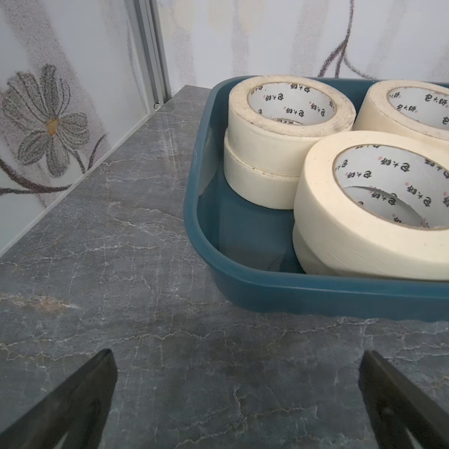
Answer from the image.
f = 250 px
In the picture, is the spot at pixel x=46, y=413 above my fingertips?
No

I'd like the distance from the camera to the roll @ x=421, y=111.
25.1 cm

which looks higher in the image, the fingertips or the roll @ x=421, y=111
The roll @ x=421, y=111

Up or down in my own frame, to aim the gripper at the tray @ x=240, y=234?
Down

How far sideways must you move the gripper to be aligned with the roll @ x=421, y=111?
Right 18.8 cm

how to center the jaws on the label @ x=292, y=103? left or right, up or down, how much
Right 6.1 cm; up 7.3 cm

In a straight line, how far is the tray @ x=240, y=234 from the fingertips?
14.2 cm

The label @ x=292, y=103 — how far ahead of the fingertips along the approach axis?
22.5 cm

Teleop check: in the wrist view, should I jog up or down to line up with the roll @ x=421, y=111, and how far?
Up 6.7 cm

